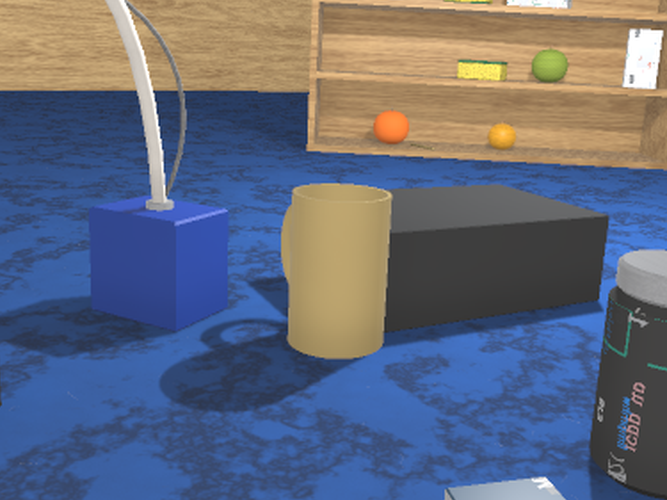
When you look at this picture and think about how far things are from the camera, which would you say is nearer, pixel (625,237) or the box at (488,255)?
the box at (488,255)

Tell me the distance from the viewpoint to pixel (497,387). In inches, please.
around 18.8 in

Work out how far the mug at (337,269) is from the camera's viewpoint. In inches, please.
around 19.5 in

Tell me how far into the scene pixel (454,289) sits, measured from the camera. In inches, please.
around 22.8 in

